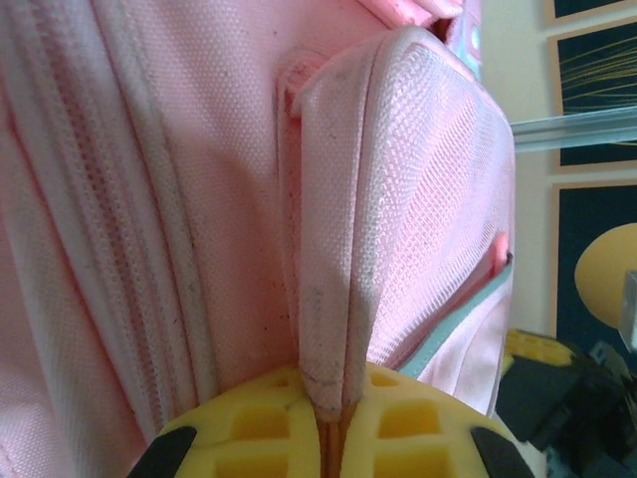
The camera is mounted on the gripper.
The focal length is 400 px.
Question: At what distance from the camera does the point at 79,364 appear? (Unit: meters)
Answer: The camera depth at the point at 79,364 is 0.079 m.

Question: Straight-line distance, the point at 285,407 to the point at 559,302? (Unit: meters)
Answer: Going straight from the point at 285,407 to the point at 559,302 covers 0.729 m.

Question: How far is the point at 559,302 from where the picture was taken? (Unit: meters)
Answer: The camera sees the point at 559,302 at a depth of 0.663 m.

Question: Say the depth of the point at 82,438. (Unit: meters)
Answer: The camera sees the point at 82,438 at a depth of 0.082 m.

Question: Tell me if the point at 285,407 is nearer to the camera than 0.1 m.
Answer: yes

Question: Measure the straight-line distance from the point at 79,364 to the point at 21,171. (Unit: meters)
Answer: The distance of the point at 79,364 from the point at 21,171 is about 0.039 m.

Question: Find the real distance, not the image one, between the point at 315,97 and the point at 319,203. (Unit: meters)
Answer: The point at 315,97 and the point at 319,203 are 0.021 m apart.

